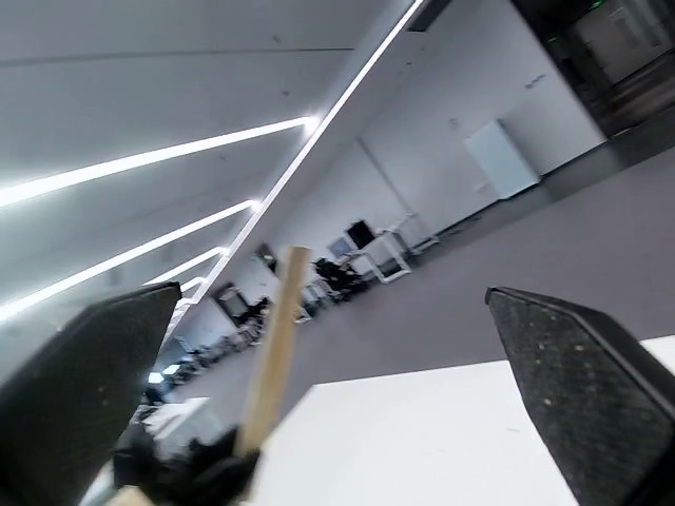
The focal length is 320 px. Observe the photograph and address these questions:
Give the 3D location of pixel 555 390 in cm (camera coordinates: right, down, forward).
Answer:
(4.6, 2.5, 6.7)

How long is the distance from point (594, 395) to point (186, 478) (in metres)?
0.291

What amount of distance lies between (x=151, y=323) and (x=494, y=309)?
92 millimetres

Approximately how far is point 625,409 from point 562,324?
0.71 inches

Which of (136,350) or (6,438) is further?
(136,350)

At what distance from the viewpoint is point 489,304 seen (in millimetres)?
94

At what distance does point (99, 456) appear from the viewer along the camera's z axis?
0.061 meters

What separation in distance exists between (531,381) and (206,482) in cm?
26.5

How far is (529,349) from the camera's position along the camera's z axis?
0.244 feet

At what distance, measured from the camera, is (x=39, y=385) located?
0.050 metres

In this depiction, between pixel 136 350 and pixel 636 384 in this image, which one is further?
pixel 136 350

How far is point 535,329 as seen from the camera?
72mm

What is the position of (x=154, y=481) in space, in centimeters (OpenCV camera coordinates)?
(-14.0, 16.2, 24.6)

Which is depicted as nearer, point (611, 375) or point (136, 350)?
point (611, 375)

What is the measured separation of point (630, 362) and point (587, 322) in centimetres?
1.0

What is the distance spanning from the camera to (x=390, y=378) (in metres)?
0.627

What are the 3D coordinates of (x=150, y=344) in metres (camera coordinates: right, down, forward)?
(-0.046, 0.018, 0.080)

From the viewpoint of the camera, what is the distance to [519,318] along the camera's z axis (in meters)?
0.078

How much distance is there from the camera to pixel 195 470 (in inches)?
10.22

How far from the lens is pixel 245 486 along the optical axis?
25.3 centimetres

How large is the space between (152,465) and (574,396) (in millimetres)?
297
